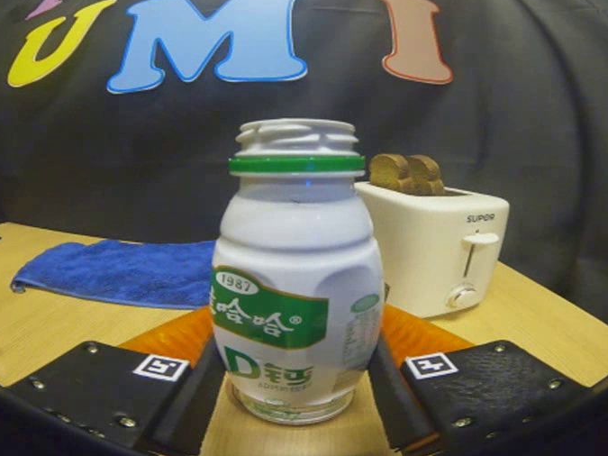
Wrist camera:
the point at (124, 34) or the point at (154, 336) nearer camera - the point at (154, 336)
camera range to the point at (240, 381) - 0.098 m
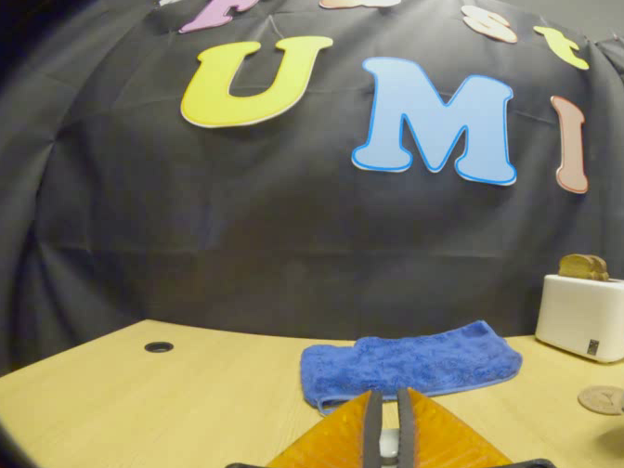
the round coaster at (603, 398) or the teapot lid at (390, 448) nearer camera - the teapot lid
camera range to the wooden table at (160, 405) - 0.281 m
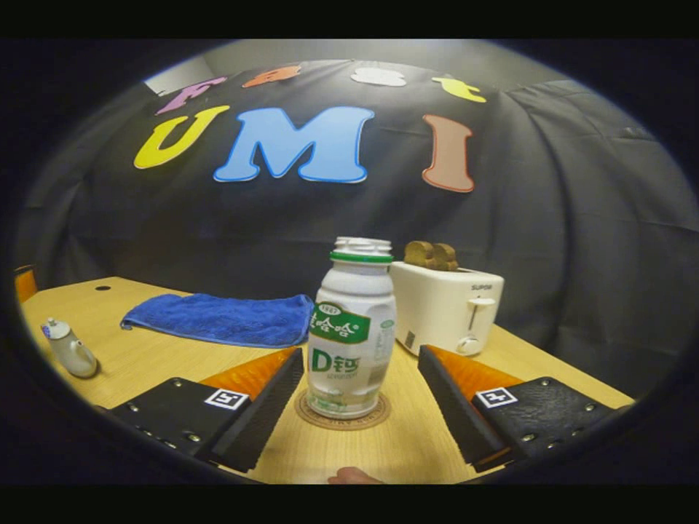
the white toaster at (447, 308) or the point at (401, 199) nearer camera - the white toaster at (447, 308)
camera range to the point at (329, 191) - 0.447 m
